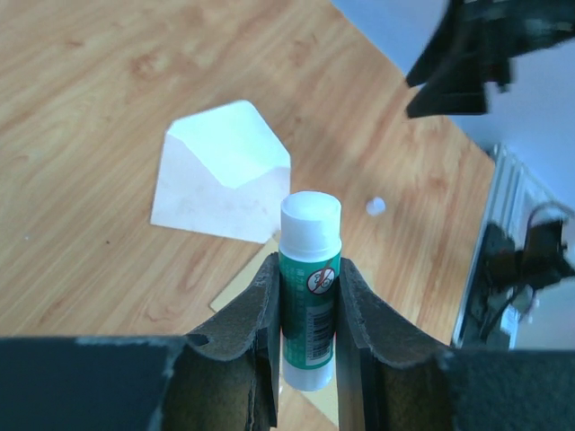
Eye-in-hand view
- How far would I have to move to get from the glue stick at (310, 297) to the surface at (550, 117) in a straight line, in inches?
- Looks like 31.7 in.
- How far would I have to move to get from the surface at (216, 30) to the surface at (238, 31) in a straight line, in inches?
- Looks like 1.4 in.
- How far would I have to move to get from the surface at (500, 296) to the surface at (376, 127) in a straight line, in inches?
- Looks like 13.8 in.
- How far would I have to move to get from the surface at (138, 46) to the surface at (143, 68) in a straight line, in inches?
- Looks like 1.2 in.
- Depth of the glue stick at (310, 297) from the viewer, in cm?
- The glue stick at (310, 297) sits about 11.9 cm away.
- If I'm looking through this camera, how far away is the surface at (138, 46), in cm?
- Around 47.9 cm.
